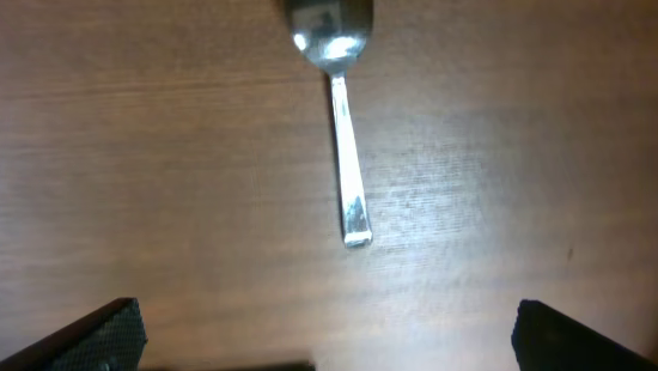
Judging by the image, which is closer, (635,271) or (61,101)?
(61,101)

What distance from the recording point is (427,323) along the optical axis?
1.025 ft

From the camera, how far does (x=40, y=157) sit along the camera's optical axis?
0.684 feet

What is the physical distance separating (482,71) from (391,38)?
0.055 meters

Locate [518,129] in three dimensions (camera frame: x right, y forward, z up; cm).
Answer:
(11.3, 23.1, 3.3)

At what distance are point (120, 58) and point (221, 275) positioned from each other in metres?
0.150

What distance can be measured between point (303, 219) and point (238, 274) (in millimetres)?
63

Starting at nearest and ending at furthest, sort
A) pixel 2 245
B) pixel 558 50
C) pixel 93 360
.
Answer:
pixel 93 360, pixel 558 50, pixel 2 245

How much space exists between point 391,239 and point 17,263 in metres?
0.242

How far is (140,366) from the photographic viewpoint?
30.6cm

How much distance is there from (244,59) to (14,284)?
216 mm

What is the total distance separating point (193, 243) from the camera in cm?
24.9

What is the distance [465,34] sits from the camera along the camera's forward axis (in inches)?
7.81

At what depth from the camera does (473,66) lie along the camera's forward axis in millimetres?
208

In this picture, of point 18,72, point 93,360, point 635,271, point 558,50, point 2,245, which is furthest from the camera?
point 635,271

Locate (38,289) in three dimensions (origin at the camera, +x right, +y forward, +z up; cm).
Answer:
(-19.3, 25.6, -6.9)

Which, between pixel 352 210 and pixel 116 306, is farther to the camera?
pixel 352 210

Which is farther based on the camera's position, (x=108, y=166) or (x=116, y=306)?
(x=108, y=166)

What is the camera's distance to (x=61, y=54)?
0.183 m

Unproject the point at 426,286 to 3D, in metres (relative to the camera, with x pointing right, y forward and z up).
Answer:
(0.073, 0.291, -0.075)

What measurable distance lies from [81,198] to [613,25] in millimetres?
311

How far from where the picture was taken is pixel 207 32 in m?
0.185

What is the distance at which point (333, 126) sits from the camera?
21.7 centimetres
